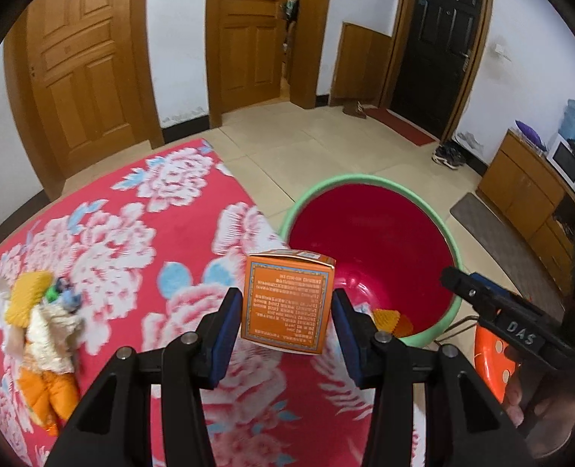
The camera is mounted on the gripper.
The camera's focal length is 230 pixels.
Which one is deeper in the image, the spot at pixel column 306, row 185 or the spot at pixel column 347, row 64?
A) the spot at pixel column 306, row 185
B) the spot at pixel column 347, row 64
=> B
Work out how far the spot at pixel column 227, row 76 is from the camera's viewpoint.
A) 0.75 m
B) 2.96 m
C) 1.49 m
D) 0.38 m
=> C
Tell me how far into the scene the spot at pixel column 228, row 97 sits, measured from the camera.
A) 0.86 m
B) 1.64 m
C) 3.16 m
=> B
